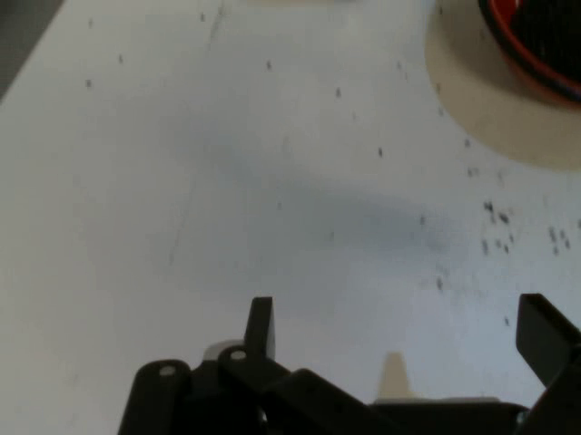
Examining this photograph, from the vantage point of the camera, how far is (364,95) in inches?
13.54

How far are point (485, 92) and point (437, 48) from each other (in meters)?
0.042

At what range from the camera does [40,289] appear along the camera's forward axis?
12.64 inches

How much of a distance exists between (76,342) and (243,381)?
0.220 m

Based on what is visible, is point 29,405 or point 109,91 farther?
point 109,91

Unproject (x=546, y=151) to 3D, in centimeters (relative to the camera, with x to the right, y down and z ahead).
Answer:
(14.9, -3.9, 32.3)

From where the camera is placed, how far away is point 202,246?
1.054 feet

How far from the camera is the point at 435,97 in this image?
13.37 inches

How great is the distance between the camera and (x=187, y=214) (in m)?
0.328

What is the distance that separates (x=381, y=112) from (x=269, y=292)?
0.429ft

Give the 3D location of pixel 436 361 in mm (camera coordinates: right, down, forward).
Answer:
(77, 76, 291)

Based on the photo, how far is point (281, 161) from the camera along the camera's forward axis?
334 mm

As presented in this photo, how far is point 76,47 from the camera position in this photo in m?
0.371

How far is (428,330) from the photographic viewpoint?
297 mm

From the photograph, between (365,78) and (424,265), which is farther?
(365,78)

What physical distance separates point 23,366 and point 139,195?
0.115m
